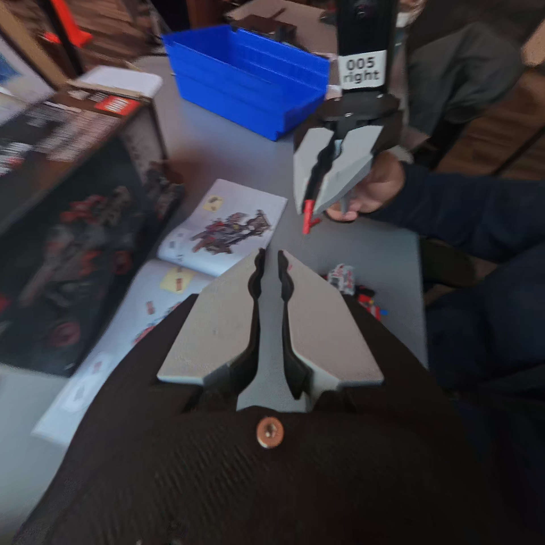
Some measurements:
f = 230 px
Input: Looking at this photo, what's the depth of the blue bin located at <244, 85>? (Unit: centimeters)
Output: About 43 centimeters
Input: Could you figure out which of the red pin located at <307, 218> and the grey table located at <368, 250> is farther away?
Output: The grey table
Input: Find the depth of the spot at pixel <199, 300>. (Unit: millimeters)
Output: About 92 millimeters
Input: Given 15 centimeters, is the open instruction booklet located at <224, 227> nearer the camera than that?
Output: No
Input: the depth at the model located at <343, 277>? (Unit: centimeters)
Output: About 24 centimeters
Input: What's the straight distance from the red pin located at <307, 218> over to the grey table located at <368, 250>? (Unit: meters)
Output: About 0.23 meters
